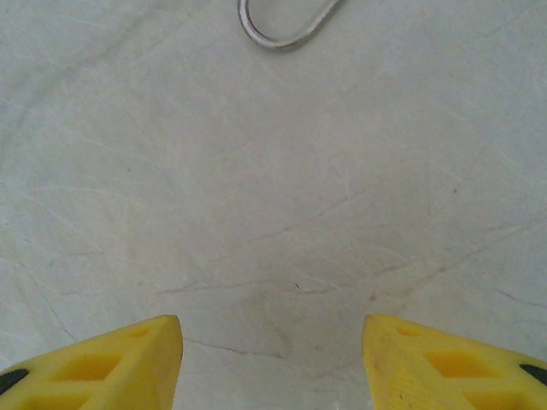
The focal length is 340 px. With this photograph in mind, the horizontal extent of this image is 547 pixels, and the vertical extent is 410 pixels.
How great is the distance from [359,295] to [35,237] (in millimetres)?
150

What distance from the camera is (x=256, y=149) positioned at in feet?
0.397

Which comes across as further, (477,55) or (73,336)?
(73,336)

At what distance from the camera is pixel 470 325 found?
0.322 ft

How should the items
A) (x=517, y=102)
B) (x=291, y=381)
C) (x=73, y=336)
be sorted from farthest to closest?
1. (x=73, y=336)
2. (x=291, y=381)
3. (x=517, y=102)

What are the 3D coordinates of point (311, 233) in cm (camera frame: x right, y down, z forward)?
(1.5, 0.9, 11.4)

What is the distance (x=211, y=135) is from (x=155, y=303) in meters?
0.071

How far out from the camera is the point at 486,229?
97mm

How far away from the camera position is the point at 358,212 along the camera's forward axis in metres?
0.109

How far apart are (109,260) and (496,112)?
0.495 feet

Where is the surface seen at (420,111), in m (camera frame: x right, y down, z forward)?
(0.047, -0.029, 0.103)

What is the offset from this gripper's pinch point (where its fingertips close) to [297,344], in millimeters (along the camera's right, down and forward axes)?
(9, 13, 23)

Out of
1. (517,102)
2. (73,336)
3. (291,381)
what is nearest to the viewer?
(517,102)

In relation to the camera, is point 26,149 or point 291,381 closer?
point 291,381

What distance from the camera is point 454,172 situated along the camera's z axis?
0.100 meters

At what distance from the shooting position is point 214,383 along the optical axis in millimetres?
126

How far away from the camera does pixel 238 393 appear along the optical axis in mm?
123

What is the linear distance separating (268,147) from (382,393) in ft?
0.267

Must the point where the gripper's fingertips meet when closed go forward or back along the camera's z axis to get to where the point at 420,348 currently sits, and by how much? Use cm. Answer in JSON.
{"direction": "back", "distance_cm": 2.3}

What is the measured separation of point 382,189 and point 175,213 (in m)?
0.078

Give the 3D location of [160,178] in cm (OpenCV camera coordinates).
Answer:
(-4.4, -1.1, 13.5)

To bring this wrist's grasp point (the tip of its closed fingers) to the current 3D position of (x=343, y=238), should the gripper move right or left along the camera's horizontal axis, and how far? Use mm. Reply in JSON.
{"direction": "right", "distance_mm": 24}

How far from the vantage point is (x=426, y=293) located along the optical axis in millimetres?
102

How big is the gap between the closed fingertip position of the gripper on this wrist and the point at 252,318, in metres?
0.030

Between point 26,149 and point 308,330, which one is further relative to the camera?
point 26,149

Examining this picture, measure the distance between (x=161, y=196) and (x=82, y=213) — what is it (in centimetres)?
4.3

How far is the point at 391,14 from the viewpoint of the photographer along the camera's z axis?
0.106m
